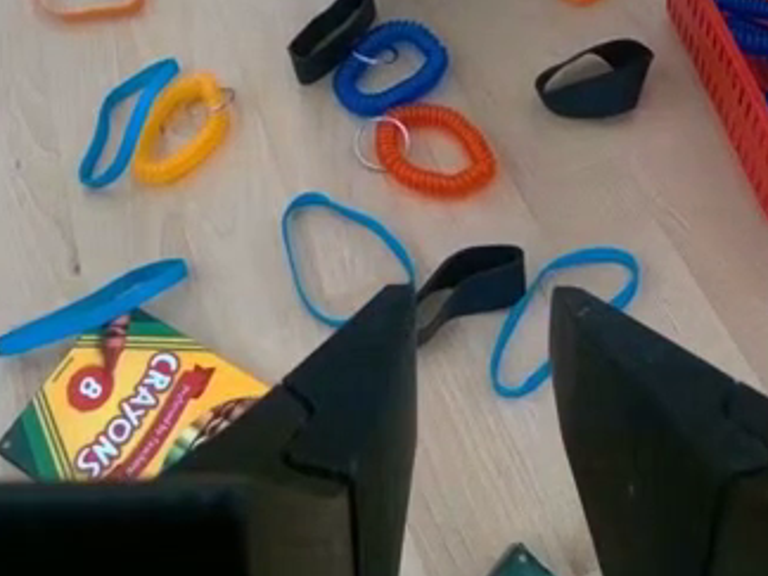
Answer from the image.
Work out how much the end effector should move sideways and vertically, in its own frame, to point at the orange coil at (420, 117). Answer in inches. 0.4 inches left, 1.5 inches down
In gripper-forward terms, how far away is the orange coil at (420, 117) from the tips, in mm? around 248 millimetres
